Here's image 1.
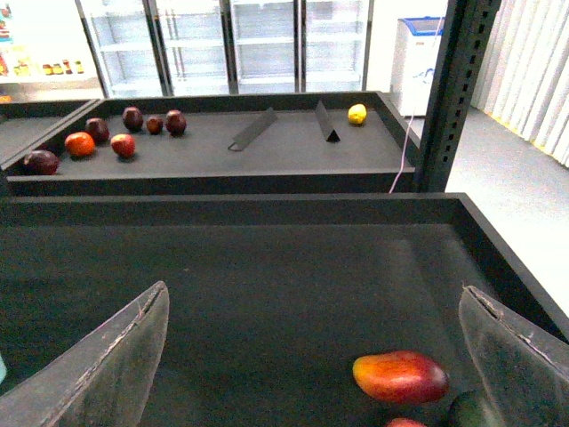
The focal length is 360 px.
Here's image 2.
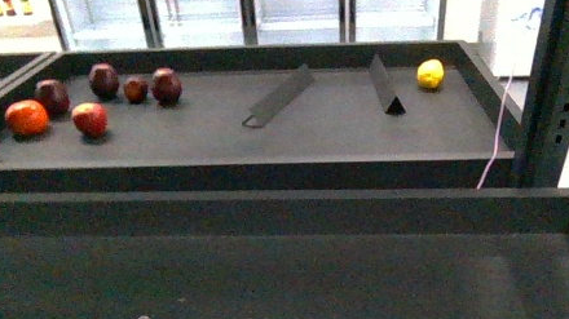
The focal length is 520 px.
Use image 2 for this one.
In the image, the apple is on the left.
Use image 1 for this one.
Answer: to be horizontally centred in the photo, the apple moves right.
